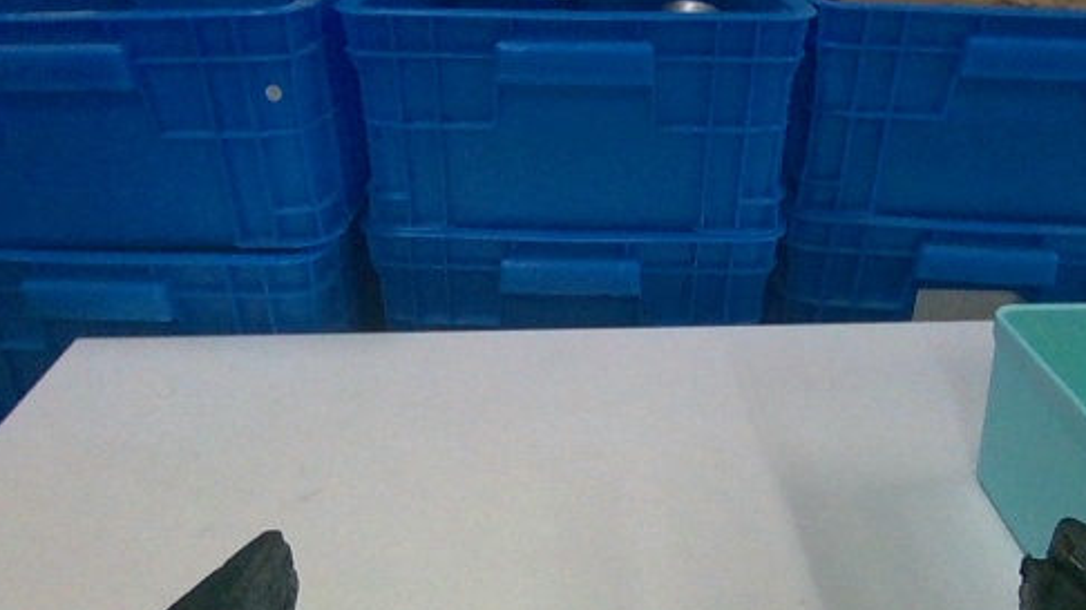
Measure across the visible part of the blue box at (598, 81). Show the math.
Real span ~ 28.3 cm
Edge pixels: (363, 81), (789, 81)
Apparent span = 789 - 363 = 426 px
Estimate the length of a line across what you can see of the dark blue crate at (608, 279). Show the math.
Real span ~ 28.7 cm
Edge pixels: (380, 275), (764, 282)
Apparent span = sqrt((764 - 380)**2 + (282 - 275)**2) = 384 px
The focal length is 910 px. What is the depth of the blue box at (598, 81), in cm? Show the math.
Depth = focal length * real span / apparent span = 910 * 28.3 / 426 = 60.5 cm
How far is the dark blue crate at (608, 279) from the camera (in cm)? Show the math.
Depth = focal length * real span / apparent span = 910 * 28.7 / 384 = 68.0 cm
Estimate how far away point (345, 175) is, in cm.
63.8
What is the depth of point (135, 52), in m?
0.542
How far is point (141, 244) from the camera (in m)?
0.613
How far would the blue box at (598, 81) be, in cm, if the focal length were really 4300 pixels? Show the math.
Depth = focal length * real span / apparent span = 4300 * 28.3 / 426 = 285.7 cm
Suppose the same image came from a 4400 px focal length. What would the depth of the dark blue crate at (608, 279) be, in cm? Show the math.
Depth = focal length * real span / apparent span = 4400 * 28.7 / 384 = 328.9 cm
